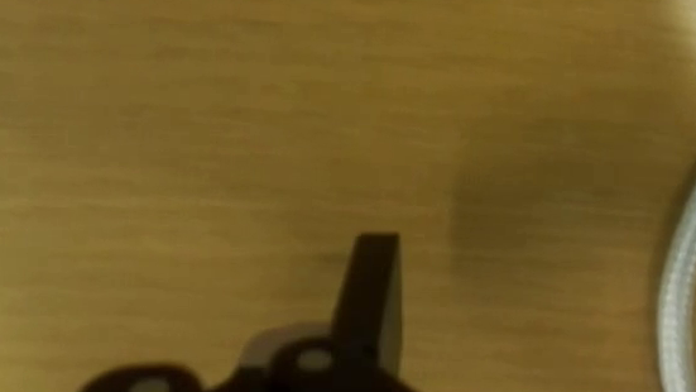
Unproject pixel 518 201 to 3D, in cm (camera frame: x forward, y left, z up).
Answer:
(16.4, -3.1, -0.1)

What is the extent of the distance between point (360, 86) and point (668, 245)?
62mm

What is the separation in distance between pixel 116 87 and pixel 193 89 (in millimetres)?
13

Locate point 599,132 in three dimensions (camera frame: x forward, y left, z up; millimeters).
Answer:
(156, -43, 11)

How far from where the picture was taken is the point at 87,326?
0.189 metres

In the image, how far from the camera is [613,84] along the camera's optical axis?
152 mm

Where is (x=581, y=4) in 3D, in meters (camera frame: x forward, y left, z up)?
(0.147, -0.038, 0.031)

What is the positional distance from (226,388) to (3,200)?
3.09 inches

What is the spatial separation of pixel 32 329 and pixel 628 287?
115mm

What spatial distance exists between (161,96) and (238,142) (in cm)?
1.5

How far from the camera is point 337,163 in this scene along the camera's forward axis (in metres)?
0.166

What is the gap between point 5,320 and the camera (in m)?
0.192

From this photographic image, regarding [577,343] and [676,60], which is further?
[577,343]

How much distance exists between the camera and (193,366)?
0.189 m

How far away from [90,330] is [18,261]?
19mm

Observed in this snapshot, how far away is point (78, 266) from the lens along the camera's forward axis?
0.184m

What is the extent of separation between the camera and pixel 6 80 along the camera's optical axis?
0.170 meters

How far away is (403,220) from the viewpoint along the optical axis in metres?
0.169

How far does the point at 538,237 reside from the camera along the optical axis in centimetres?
16.6

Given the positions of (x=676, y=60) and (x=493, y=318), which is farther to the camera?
(x=493, y=318)
